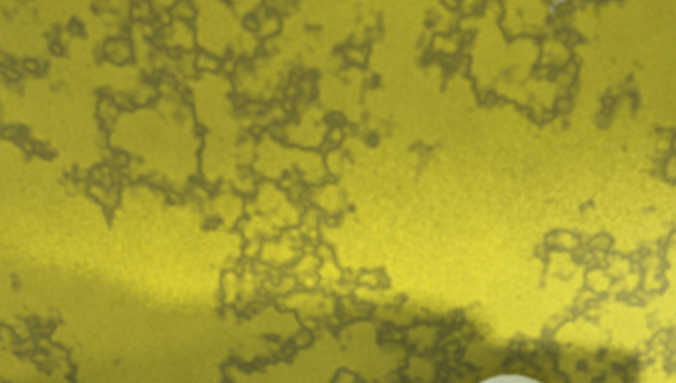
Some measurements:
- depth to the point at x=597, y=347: 0.147 meters.
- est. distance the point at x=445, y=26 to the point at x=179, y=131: 0.057 meters.
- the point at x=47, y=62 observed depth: 0.151 meters.
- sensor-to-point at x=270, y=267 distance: 0.154 meters.
